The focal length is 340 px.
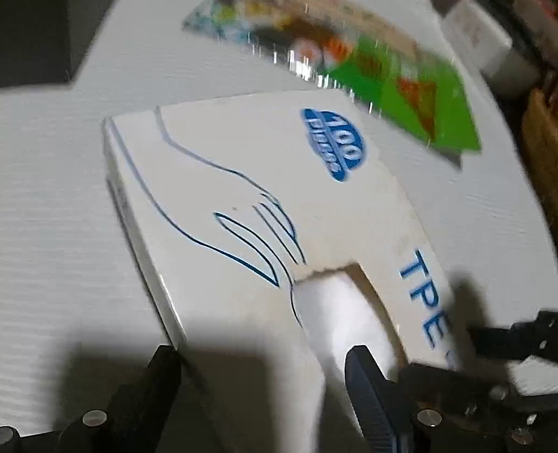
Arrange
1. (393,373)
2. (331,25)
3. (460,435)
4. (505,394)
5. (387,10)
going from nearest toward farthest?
(460,435) → (505,394) → (393,373) → (331,25) → (387,10)

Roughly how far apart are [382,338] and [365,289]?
2.4cm

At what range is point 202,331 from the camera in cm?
11.1

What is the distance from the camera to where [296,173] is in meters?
0.150

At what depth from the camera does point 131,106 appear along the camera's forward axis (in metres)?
0.190

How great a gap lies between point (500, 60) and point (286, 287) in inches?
20.20

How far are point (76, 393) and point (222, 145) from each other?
12.9 centimetres

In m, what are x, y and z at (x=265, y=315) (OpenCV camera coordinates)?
(-0.005, 0.033, 0.122)

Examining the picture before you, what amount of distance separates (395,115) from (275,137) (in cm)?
17.1

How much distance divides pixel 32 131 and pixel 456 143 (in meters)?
0.345

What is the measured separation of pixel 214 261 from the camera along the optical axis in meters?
0.121

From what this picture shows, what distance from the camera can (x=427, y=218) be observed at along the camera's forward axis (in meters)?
0.237

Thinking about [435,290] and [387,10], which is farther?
[387,10]

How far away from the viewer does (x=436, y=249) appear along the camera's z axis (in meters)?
0.228

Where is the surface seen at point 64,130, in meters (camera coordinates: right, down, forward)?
(-0.127, -0.062, 0.168)

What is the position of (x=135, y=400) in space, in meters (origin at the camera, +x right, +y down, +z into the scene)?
(-0.037, 0.045, 0.073)

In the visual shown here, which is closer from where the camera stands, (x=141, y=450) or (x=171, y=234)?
(x=141, y=450)

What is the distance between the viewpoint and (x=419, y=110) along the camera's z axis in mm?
292

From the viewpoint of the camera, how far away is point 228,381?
107 millimetres

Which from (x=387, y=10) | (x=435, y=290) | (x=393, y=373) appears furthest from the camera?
(x=387, y=10)

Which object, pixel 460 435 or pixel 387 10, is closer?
pixel 460 435

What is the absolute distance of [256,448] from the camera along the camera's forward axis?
10.2 cm

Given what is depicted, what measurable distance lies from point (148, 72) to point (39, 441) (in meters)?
0.225
